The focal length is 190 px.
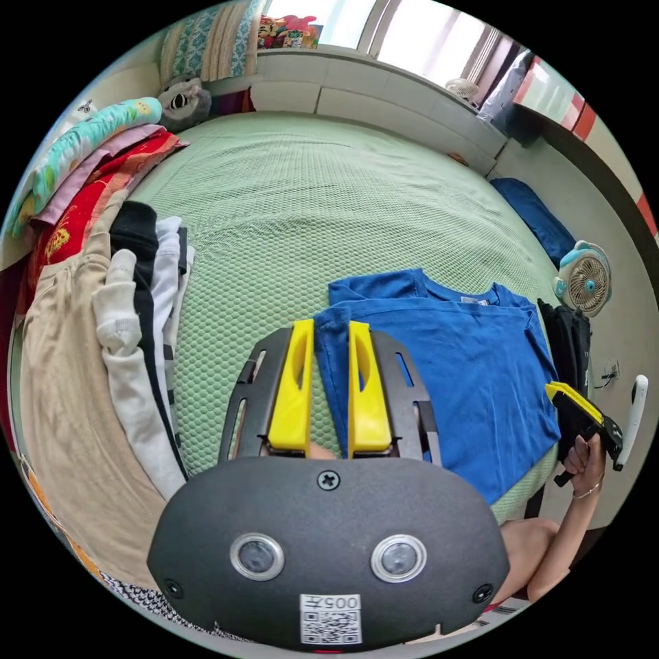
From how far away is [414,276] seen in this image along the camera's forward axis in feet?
0.746

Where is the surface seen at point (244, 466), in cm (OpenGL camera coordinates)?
(-2.7, -4.0, -4.7)

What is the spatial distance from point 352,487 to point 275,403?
4.4 centimetres

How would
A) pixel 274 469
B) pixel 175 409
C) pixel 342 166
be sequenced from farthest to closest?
pixel 342 166 > pixel 175 409 > pixel 274 469

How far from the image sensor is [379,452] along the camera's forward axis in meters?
0.063

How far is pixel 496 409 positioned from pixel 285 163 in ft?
1.957

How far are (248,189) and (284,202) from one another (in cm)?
8.3

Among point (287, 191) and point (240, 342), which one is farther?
point (287, 191)

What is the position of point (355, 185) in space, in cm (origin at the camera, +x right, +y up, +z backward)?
(4.2, 28.5, -30.5)

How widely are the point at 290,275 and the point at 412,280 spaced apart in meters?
0.147

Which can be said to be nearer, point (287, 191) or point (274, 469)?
point (274, 469)

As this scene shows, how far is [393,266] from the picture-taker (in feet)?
0.788

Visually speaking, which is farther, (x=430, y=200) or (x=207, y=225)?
(x=430, y=200)

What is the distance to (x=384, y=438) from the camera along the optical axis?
64mm

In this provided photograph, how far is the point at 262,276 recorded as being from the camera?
7.66 inches

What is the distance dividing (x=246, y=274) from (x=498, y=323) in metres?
0.380

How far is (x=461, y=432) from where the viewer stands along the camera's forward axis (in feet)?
0.602

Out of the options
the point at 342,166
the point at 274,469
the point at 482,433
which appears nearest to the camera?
the point at 274,469

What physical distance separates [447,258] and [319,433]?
320mm

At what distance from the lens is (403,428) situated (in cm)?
6.7

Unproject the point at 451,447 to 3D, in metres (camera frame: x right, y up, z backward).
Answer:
(0.135, -0.131, -0.175)

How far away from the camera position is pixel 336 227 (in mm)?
243

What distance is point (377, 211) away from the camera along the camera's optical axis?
11.12 inches
